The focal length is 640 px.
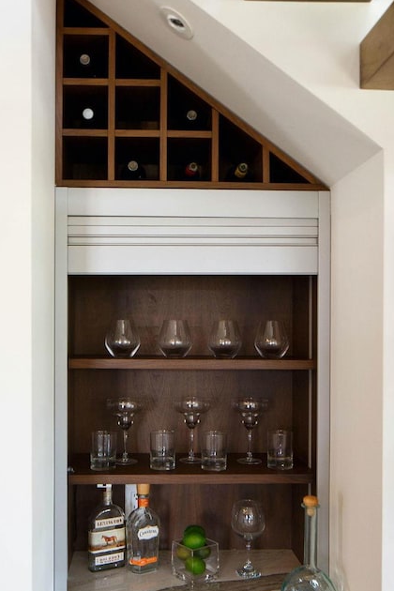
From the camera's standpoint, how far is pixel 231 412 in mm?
2191

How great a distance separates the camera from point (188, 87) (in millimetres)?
1893

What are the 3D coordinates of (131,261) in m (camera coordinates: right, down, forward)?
(-0.19, -0.10, 1.85)

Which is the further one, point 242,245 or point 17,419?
point 242,245

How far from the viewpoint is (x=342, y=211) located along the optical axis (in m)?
1.80

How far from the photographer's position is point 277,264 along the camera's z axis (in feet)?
6.23

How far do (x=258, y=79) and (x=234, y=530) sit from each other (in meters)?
1.31

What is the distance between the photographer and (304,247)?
191cm

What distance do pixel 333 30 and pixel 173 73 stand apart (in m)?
0.57

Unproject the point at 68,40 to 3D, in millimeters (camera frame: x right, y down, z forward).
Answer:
(-389, -768, 1907)

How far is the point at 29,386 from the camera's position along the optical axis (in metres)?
1.41

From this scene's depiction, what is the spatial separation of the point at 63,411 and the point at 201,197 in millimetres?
736

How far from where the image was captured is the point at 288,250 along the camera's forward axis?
6.24 feet

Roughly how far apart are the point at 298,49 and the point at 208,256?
637mm

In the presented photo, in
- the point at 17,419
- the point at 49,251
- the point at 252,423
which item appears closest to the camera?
the point at 17,419

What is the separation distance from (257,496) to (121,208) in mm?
1083

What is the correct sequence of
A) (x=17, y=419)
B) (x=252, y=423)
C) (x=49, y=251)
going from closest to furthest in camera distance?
(x=17, y=419) → (x=49, y=251) → (x=252, y=423)

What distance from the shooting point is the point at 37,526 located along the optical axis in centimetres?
151

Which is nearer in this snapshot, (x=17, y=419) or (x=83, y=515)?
(x=17, y=419)

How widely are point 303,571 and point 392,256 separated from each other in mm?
890

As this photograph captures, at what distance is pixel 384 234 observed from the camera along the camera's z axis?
4.93 ft

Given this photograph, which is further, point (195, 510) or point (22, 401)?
point (195, 510)

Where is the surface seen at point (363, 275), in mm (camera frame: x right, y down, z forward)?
(419, -51, 1621)
